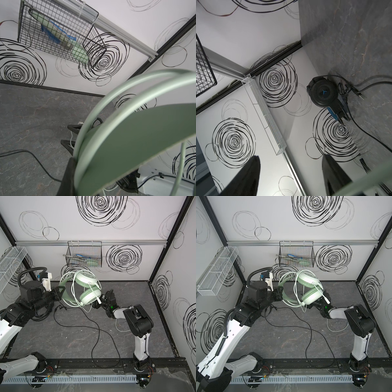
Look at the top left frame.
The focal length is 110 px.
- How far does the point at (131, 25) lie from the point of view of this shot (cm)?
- 57.6 centimeters, roughly.
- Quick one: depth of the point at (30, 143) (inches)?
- Its depth is about 15.8 inches.
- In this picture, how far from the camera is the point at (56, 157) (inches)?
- About 17.2 inches from the camera.
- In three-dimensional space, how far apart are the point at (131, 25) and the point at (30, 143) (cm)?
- Roughly 68.4 centimeters in a straight line.
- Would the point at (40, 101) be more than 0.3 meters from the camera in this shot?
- yes
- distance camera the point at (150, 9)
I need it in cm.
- About 54.9 centimeters.
